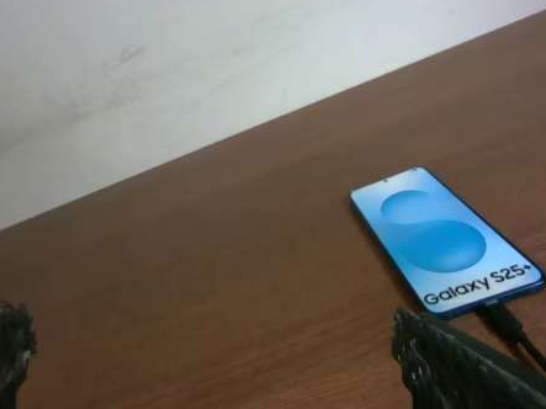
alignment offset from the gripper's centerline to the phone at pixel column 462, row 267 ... right: 16.8 centimetres, down: 9.9 centimetres
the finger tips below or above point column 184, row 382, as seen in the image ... above
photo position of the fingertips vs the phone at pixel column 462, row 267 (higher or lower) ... lower
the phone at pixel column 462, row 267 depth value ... 27.5 centimetres
